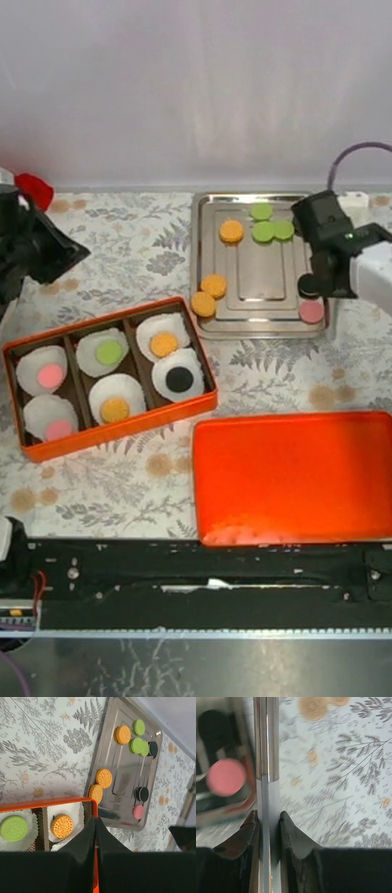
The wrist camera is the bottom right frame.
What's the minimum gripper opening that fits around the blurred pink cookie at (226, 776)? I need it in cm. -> roughly 5.1cm
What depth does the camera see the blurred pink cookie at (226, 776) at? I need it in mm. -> roughly 231mm
